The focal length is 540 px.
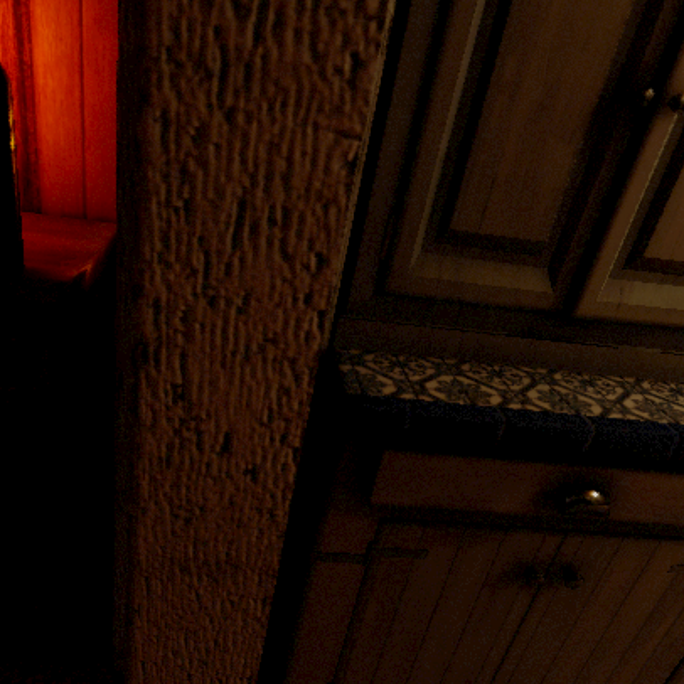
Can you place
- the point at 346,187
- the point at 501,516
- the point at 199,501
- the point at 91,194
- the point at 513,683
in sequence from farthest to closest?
the point at 91,194 → the point at 513,683 → the point at 501,516 → the point at 199,501 → the point at 346,187

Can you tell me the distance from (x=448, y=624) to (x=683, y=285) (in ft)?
2.21

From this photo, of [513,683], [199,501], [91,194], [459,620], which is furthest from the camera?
[91,194]

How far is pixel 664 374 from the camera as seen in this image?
962 millimetres

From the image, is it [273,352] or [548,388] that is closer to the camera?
[273,352]

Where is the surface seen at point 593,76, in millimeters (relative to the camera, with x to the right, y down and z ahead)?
(317, -340, 730)

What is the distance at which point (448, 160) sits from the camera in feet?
2.50

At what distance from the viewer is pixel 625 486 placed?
0.83 m

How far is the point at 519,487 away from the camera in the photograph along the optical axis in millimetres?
803

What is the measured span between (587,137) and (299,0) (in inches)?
18.5

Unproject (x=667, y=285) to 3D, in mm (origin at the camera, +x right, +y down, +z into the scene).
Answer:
(500, -88, 899)

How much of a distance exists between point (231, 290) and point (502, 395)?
16.9 inches

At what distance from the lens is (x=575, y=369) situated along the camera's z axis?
930 mm

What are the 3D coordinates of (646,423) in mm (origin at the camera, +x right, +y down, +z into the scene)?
(422, 115, 810)

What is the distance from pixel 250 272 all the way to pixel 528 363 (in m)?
0.52

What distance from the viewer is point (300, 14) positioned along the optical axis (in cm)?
50

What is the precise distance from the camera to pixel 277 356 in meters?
0.65

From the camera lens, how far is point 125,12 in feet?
1.95

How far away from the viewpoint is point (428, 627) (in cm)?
95

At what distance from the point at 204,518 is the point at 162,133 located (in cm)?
51

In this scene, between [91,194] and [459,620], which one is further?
[91,194]

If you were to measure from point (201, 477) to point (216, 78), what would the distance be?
19.3 inches
